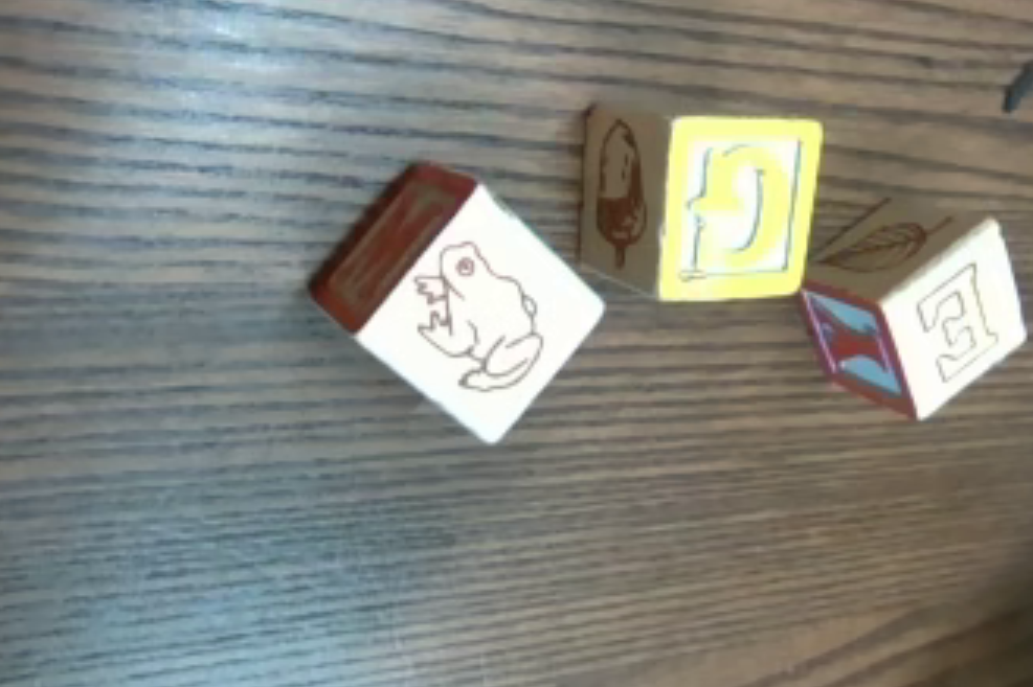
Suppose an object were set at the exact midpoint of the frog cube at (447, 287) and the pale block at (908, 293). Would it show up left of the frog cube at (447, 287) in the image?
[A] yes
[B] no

B

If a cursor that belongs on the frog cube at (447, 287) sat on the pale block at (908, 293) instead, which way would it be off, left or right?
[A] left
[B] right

B

